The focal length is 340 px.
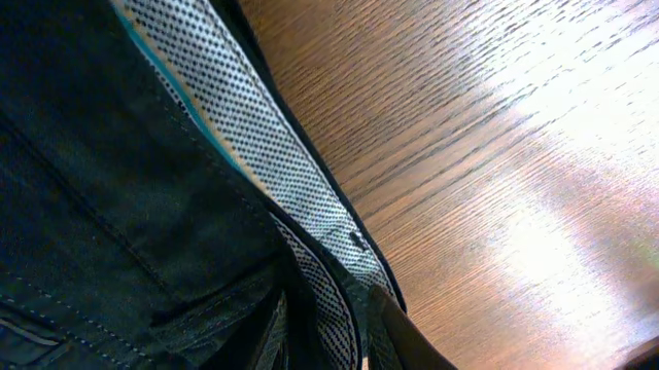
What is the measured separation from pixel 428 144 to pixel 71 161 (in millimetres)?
125

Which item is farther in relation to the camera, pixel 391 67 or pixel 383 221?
pixel 383 221

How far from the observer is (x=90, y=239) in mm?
112

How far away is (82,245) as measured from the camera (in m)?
0.112

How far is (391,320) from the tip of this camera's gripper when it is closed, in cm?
2.8

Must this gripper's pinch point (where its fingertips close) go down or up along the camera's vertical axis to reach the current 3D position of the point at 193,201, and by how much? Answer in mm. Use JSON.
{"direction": "up", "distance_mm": 28}

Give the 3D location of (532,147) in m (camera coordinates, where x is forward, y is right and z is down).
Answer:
(0.151, 0.092, -0.018)

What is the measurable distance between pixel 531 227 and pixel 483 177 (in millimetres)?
52

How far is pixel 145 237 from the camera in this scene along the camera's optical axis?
11.7cm

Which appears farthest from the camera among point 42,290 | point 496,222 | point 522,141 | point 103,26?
point 496,222

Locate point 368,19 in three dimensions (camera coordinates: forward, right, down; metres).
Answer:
(0.110, 0.012, -0.055)

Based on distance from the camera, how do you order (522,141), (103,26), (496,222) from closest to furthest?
(103,26)
(522,141)
(496,222)

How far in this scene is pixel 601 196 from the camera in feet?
0.586

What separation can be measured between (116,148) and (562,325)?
0.291m

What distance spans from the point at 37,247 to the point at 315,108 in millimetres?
104

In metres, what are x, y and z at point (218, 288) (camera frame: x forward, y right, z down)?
(0.133, -0.045, 0.041)

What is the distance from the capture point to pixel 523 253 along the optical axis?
187mm

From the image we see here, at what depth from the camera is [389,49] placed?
0.381ft

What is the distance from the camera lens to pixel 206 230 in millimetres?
121

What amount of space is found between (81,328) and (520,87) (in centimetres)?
19.6

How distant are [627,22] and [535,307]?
0.170 m

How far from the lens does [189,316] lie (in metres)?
0.134

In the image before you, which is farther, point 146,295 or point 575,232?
point 575,232

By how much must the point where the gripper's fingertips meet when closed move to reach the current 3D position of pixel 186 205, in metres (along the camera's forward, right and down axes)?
(0.020, -0.049, -0.027)

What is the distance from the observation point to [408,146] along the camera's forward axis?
137 mm

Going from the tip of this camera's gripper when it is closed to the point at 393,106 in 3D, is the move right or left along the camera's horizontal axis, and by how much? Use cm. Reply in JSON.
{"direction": "right", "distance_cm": 2.5}
